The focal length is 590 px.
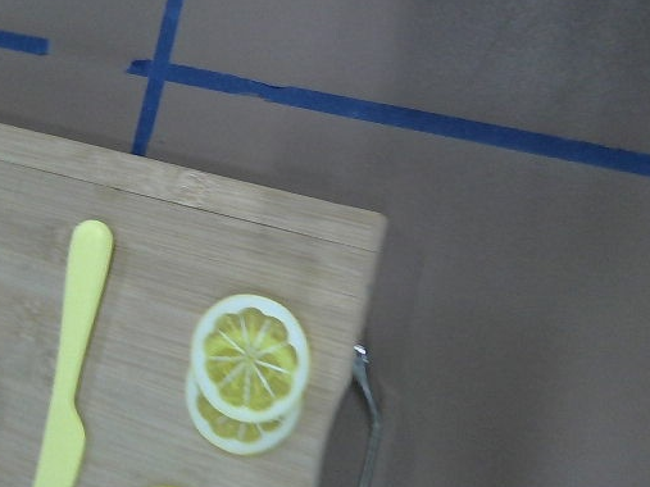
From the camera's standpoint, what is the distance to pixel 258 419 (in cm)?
28.1

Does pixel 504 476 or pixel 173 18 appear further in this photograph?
pixel 173 18

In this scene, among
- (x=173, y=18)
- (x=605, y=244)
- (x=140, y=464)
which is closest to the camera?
(x=605, y=244)

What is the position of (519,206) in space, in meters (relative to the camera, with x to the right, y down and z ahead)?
(0.092, -0.017, 0.281)

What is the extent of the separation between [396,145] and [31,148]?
0.643 feet

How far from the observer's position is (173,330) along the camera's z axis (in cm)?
29.5

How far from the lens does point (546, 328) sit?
278mm

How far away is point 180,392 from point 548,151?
21.2 centimetres

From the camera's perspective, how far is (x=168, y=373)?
0.295m

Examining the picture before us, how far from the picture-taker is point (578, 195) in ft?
0.904

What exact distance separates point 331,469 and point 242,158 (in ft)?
0.534

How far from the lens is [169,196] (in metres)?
0.299

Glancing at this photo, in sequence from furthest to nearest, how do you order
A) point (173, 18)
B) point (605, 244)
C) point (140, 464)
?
point (173, 18) > point (140, 464) > point (605, 244)

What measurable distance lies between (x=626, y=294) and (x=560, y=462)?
3.24 inches

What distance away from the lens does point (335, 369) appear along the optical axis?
28.0cm

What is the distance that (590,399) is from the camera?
0.896ft

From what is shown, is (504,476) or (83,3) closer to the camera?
(504,476)

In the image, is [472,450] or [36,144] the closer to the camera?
[472,450]

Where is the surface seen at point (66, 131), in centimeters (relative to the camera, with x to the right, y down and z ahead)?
(-14.6, -6.3, 32.9)

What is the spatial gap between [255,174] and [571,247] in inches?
6.19

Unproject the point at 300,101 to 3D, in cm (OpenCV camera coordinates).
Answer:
(-1.3, -7.3, 30.3)

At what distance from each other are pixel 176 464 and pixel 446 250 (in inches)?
6.67

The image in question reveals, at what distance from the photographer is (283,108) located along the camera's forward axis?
30.4cm
